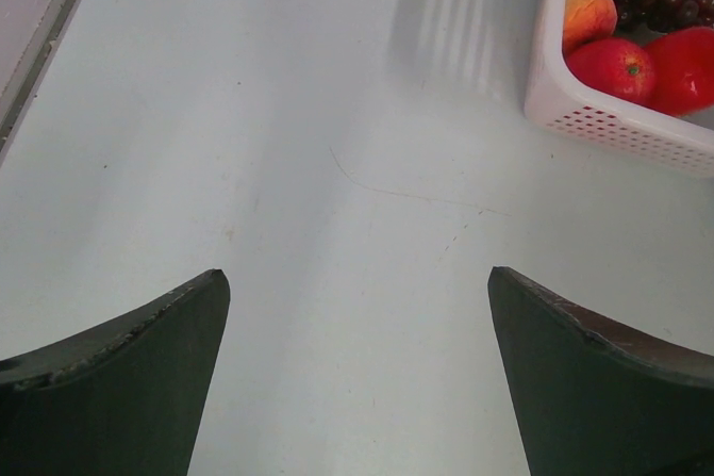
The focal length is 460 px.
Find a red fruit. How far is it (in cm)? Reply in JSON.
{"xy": [688, 54], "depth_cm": 38.2}
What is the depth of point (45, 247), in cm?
32.0
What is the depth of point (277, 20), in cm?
40.2
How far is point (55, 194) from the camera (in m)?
0.330
